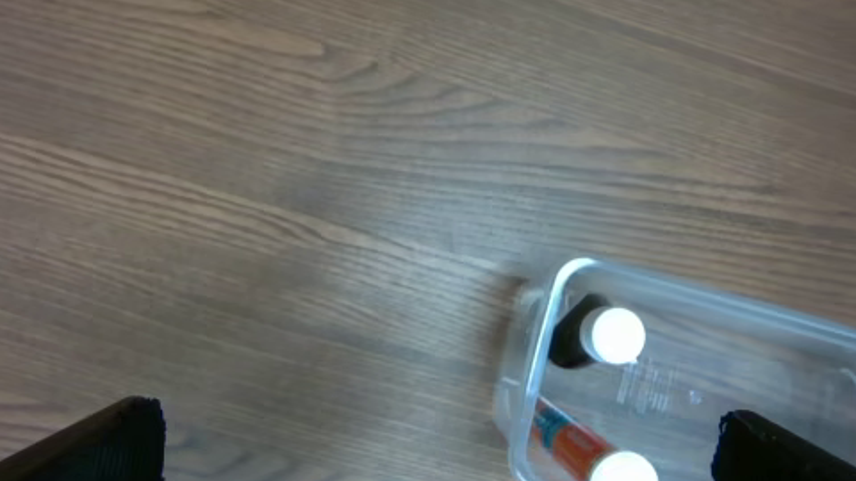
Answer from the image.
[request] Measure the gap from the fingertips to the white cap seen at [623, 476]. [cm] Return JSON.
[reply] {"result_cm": 21.1}
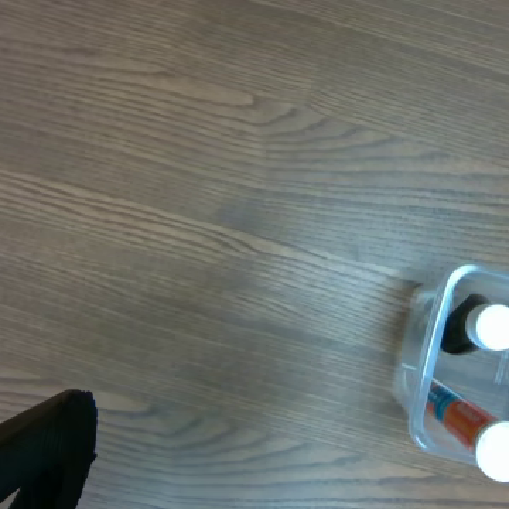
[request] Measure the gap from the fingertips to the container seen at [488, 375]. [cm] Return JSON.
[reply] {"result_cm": 36.1}
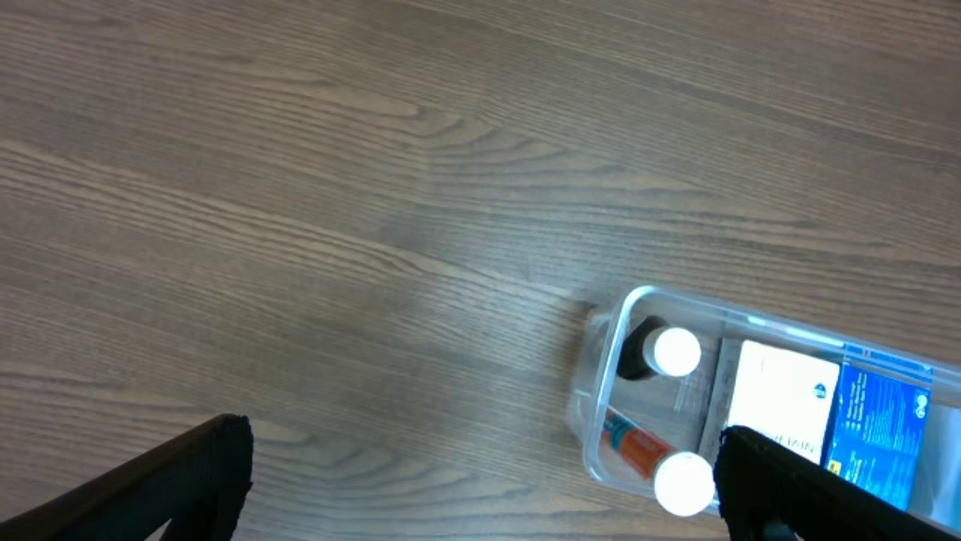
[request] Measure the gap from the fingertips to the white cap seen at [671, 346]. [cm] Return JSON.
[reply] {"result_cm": 23.3}
